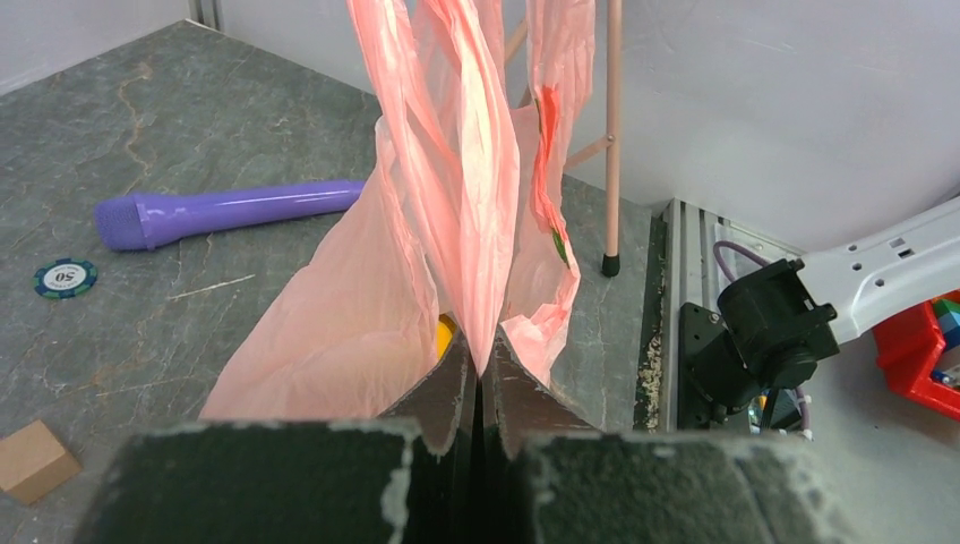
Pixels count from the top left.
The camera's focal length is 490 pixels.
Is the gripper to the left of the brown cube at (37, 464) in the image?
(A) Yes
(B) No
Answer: B
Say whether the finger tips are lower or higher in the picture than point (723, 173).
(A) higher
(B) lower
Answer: B
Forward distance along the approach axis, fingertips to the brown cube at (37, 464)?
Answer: 0.015 m.
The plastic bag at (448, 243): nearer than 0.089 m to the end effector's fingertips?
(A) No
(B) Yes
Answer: B
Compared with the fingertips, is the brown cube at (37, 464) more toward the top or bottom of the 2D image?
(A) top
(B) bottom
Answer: B
